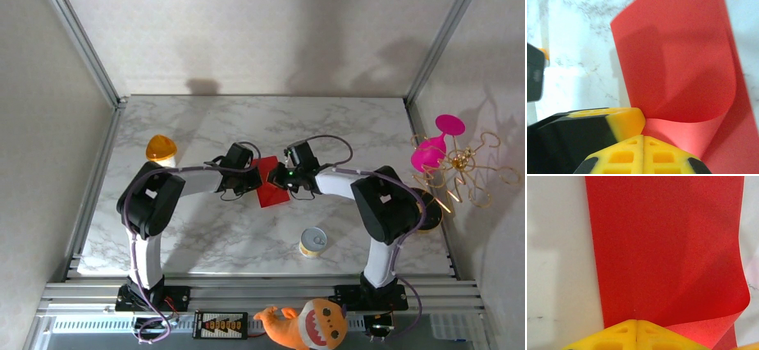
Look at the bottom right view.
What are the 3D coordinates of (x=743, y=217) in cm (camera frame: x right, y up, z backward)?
(6.5, 3.0, -12.8)

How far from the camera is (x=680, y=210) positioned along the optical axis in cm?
9.7

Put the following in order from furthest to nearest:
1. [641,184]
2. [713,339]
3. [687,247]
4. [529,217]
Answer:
[713,339], [687,247], [641,184], [529,217]

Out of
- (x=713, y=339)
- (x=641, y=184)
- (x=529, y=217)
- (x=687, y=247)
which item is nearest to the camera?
(x=529, y=217)

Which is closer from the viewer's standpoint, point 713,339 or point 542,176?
point 542,176

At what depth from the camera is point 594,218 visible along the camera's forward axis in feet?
0.239

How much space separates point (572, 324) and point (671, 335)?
0.129ft

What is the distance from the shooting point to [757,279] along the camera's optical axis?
0.154 m

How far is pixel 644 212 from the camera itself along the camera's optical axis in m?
0.085

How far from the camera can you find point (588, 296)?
77 mm

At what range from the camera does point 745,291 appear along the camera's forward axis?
145 millimetres

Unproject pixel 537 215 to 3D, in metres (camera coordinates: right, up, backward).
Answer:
(-0.035, 0.015, -0.062)

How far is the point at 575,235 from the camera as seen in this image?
0.070m

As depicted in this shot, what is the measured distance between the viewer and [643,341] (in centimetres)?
7.0

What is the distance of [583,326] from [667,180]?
74 millimetres

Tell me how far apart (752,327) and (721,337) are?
45 mm

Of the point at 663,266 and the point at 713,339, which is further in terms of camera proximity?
the point at 713,339

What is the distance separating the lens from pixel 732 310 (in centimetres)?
13.9

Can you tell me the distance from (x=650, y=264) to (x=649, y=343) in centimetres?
3.7

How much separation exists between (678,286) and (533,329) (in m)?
0.070

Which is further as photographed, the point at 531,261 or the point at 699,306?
the point at 699,306

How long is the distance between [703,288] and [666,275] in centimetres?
3.1

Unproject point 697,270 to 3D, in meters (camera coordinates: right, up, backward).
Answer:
(0.031, -0.004, -0.111)
